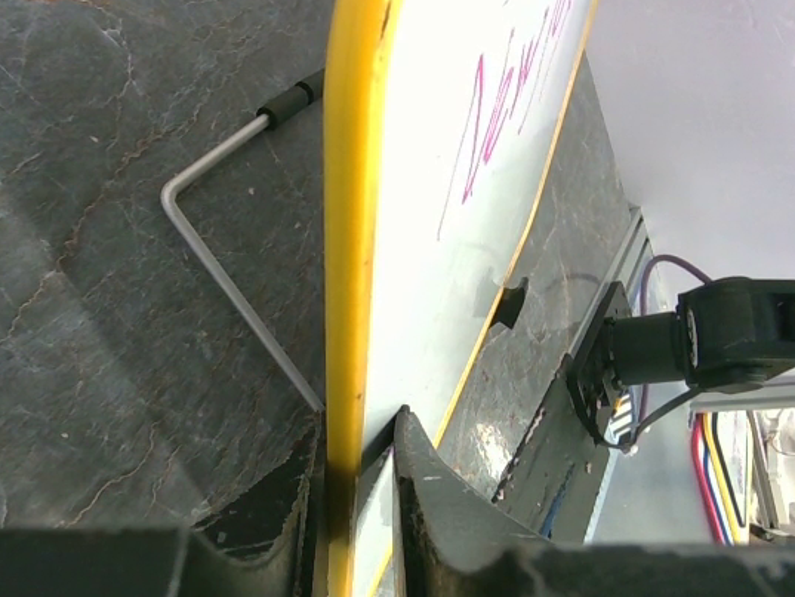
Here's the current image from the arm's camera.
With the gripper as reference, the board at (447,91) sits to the right.
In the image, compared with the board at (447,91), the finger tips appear lower.
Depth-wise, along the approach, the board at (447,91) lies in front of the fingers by 8 millimetres.
